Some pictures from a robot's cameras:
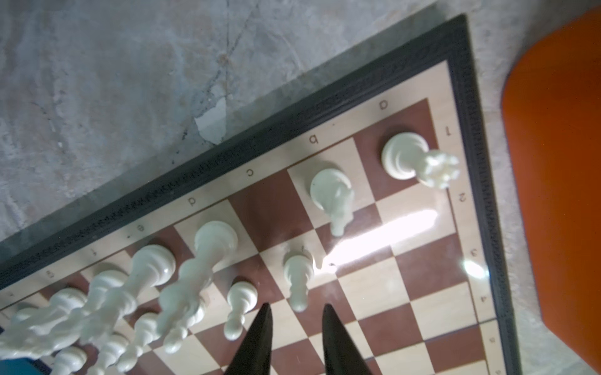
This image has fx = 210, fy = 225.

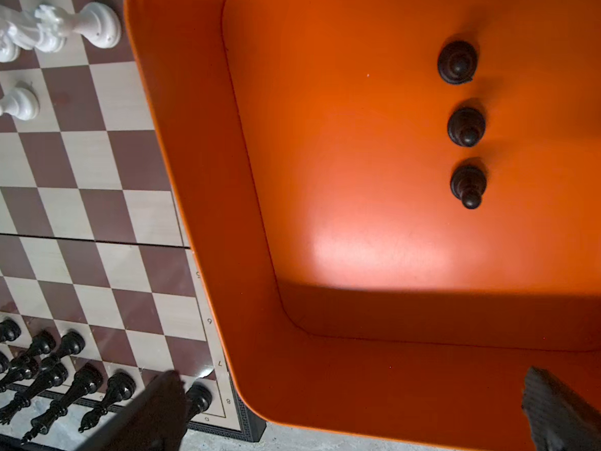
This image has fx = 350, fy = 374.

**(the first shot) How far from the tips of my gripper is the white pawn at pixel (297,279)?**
0.6 inches

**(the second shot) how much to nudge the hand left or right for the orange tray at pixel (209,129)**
2.4 inches to the left

